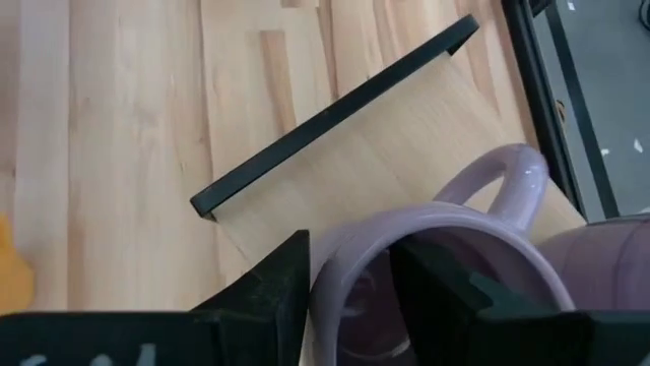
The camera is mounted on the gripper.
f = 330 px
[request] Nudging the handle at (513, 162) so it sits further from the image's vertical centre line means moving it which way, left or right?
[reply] Right
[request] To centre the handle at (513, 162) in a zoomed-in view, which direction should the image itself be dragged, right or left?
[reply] Left
